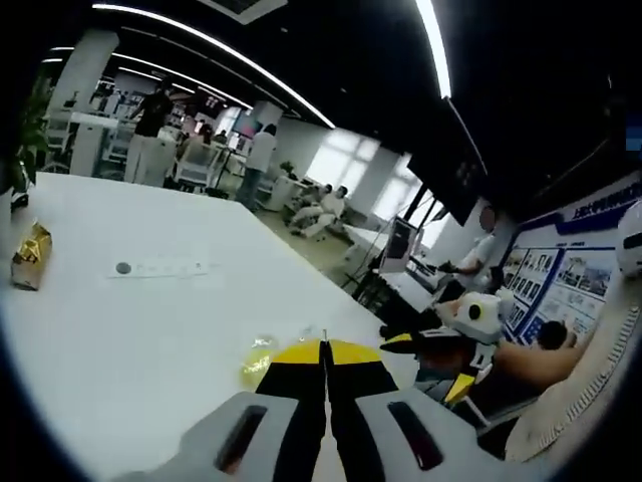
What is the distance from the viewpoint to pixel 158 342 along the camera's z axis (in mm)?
244

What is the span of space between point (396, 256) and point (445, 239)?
3.91 metres

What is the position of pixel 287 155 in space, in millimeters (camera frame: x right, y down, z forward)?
(-1122, -2587, 5917)

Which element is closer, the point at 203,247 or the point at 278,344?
the point at 278,344

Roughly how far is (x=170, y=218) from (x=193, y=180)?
213.8cm

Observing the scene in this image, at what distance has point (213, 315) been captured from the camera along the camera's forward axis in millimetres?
380

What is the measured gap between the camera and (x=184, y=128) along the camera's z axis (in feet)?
7.69

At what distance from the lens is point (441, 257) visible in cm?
411.4

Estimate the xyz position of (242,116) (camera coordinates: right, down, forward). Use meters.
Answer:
(-1.385, -2.089, 2.924)

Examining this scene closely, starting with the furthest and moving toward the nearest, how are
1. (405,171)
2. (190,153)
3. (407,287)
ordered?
(405,171), (190,153), (407,287)

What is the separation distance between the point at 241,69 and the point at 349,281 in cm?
535.7

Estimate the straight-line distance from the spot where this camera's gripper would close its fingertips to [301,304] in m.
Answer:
0.49

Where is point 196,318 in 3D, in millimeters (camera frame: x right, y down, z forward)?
(-254, 151, 344)

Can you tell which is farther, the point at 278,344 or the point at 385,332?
the point at 385,332

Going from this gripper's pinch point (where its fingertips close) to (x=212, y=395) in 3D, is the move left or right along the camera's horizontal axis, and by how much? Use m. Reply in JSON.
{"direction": "left", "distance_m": 0.169}

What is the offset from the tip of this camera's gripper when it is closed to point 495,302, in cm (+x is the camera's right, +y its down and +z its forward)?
(23.6, 3.3, 8.9)

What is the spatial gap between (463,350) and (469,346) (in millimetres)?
12

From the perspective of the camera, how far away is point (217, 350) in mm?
310

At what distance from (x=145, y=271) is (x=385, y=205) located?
4933mm

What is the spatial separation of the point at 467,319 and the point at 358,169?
529.2 cm

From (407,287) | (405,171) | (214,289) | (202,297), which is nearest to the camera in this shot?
(202,297)

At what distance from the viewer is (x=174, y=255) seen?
1.511 feet

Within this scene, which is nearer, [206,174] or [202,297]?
[202,297]

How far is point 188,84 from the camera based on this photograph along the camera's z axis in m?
3.73

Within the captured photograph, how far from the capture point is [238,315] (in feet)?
1.38

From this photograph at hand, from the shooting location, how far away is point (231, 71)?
3.69 meters

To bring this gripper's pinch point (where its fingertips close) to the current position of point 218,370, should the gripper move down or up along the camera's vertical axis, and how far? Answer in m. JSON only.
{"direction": "down", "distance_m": 0.163}
